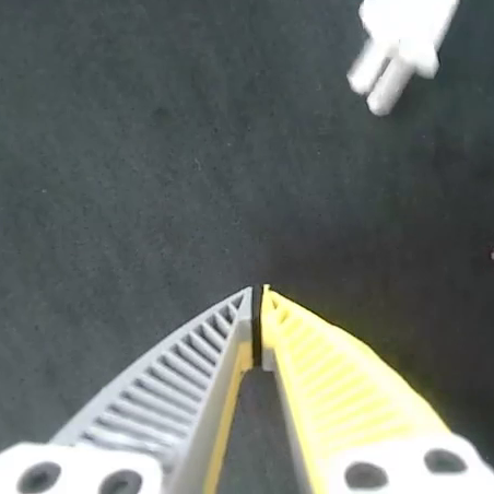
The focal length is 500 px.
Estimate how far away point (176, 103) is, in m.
0.141
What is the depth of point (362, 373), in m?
0.095
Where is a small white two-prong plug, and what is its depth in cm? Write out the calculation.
Pixel: (403, 35)
Endpoints: (362, 24), (438, 48)
Span in pixels = sqrt((438 - 362)^2 + (48 - 24)^2) = 80 px
Physical span: about 2.0 cm
Distance = focal length * physical span / span in pixels = 500 * 2.0 / 80 = 12.5 cm
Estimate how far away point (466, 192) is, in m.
0.130
